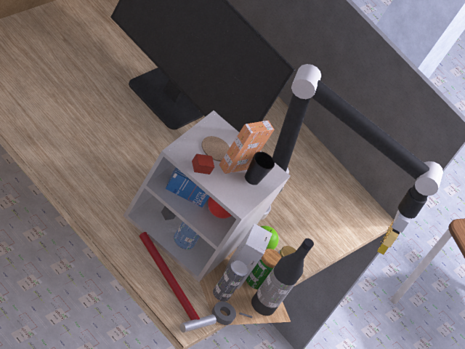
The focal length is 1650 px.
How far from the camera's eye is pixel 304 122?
537.7cm

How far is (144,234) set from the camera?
4721mm

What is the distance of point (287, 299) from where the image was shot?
223.90 inches

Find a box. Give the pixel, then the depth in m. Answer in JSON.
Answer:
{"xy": [246, 146], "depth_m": 4.553}

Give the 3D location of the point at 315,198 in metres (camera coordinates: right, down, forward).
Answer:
(0.260, 0.076, 5.166)

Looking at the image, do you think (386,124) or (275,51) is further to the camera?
(386,124)

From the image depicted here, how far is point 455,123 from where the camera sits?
498.0cm

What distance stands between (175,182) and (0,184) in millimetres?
1179

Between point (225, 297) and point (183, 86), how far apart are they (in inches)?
29.53

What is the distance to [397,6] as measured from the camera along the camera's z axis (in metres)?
6.428

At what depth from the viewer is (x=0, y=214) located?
5569 millimetres

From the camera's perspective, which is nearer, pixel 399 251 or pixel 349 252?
pixel 349 252

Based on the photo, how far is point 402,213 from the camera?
15.867ft

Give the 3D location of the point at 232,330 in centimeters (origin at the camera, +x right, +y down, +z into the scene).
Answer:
(0.1, 53.5, 567.6)

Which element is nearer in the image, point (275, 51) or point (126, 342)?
point (275, 51)

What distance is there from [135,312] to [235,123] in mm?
879

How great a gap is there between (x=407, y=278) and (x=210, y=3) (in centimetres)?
174.5

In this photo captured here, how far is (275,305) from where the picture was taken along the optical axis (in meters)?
4.717
